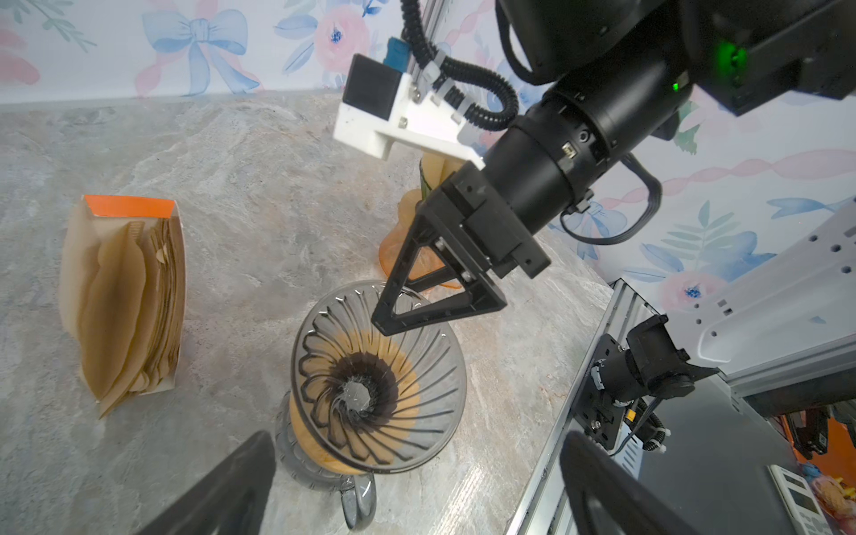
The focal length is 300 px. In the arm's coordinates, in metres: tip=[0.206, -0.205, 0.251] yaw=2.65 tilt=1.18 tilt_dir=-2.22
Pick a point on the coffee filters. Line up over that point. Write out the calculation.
Coffee filters: at (117, 297)
Going straight down, the gripper lands at: (320, 504)
Offset right in the image ≈ -0.189 m
Offset up in the image ≈ 0.118 m
Image right, in the arm's axes = (cos(yaw), sin(yaw)) = (cos(2.65), sin(2.65)) = (-0.882, 0.472)
Image up, in the arm's axes = (-sin(yaw), cos(yaw)) = (-0.472, -0.882)
Move = offset right × image right + offset up × image up = -0.189 × (-0.882, 0.472) + 0.118 × (-0.472, -0.882) = (0.111, -0.193) m
New position = tip + move = (0.206, -0.205) + (0.111, -0.193) = (0.317, -0.398) m
Distance to move = √(0.111² + (-0.193)²) = 0.223 m
Lined up before moving (within 0.02 m)? 0.223 ≥ 0.02, so no
